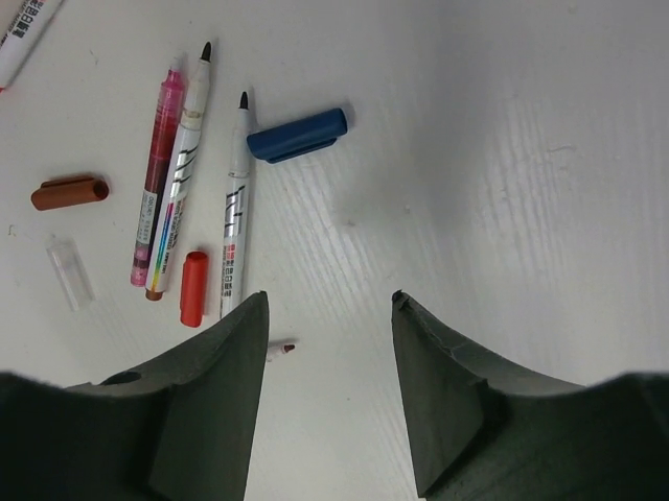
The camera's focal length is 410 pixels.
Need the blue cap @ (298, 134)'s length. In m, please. 0.043m.
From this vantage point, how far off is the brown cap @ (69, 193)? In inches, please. It's 8.1in away.
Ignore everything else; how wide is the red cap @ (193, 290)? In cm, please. Roughly 1.3cm.
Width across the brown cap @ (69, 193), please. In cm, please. Just about 1.6cm.
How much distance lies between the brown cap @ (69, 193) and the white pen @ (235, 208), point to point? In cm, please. I get 9.2cm.
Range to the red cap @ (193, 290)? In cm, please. Somewhere near 21.2cm.
